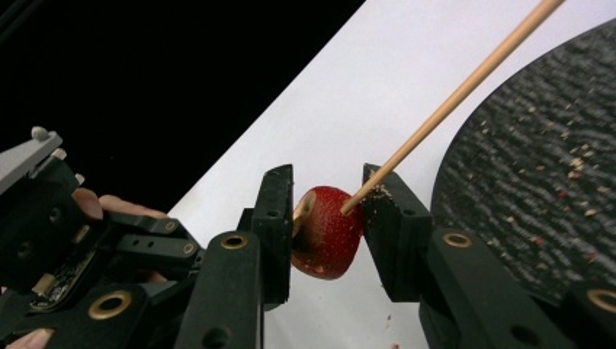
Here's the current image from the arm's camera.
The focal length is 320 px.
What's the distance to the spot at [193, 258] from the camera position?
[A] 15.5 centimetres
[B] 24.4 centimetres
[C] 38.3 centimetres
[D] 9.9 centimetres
[A] 15.5 centimetres

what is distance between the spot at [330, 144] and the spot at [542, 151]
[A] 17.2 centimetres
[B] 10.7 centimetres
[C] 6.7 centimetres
[A] 17.2 centimetres

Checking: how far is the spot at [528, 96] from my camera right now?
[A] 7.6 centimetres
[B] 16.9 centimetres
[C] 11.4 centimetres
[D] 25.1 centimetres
[B] 16.9 centimetres

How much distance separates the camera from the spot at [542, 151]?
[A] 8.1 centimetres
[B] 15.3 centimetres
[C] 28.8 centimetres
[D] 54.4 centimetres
[B] 15.3 centimetres

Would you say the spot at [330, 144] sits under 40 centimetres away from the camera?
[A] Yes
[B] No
[A] Yes

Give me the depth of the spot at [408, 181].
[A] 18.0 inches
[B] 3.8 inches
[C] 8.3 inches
[C] 8.3 inches

